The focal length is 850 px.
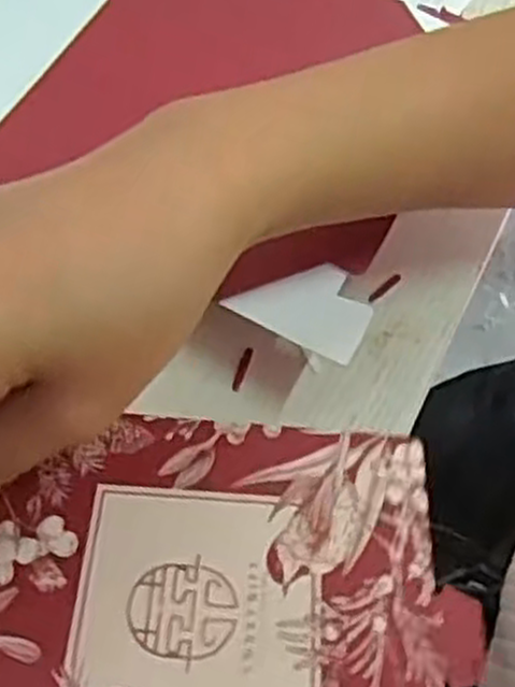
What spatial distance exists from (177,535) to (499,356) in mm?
979

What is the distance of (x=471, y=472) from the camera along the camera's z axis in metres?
0.500

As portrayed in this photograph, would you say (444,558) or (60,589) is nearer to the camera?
(60,589)

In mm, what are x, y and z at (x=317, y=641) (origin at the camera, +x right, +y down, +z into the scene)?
(13, 65, 203)

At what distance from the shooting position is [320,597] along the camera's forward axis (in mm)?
208

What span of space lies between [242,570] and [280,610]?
0.041 ft

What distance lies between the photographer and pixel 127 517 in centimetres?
21.7

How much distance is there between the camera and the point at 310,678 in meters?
0.198

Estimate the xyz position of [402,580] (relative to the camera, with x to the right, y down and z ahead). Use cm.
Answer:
(3.4, 5.4, 21.1)

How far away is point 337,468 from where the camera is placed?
0.226m

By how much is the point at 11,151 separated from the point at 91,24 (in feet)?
0.233

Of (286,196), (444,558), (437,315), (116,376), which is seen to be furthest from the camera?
(444,558)

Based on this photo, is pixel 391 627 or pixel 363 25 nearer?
pixel 391 627

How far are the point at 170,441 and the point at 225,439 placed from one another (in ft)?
0.047

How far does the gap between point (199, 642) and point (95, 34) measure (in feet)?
0.770

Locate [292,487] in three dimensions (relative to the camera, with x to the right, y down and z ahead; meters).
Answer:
(0.009, 0.035, 0.223)

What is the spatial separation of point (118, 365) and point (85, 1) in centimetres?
20.8

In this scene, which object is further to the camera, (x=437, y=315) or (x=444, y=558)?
(x=444, y=558)

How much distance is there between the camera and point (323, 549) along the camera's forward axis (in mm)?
214

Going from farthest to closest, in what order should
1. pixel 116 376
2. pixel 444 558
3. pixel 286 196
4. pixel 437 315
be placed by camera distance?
pixel 444 558, pixel 437 315, pixel 286 196, pixel 116 376

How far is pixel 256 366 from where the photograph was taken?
0.312 meters

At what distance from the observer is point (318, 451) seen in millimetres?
229

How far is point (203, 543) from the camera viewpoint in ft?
0.702
